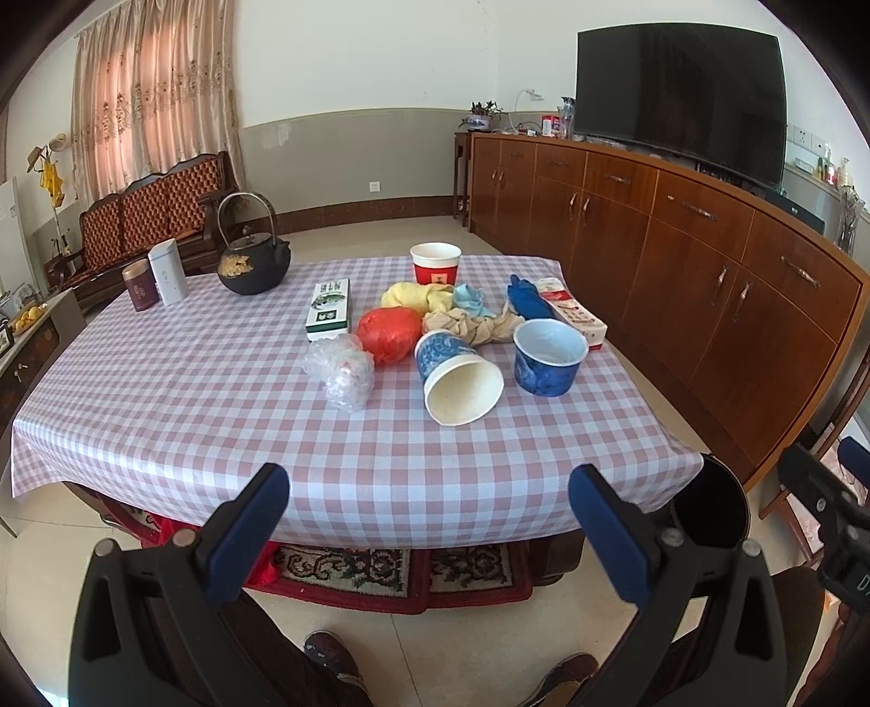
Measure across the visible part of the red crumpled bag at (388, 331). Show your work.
Actual size ≈ 6.4 cm
Opposite edges: (387, 307), (391, 363)
Apparent size = √((391 − 387)² + (363 − 307)²) = 56 px
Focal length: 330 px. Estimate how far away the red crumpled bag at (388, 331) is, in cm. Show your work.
Depth = focal length × actual size / apparent size = 330 × 6.4 / 56 = 37.7 cm
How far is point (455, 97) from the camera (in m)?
2.041
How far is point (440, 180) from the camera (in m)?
2.495
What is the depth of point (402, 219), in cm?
264.0
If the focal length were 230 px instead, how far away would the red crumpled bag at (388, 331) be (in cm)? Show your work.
Depth = focal length × actual size / apparent size = 230 × 6.4 / 56 = 26.3 cm
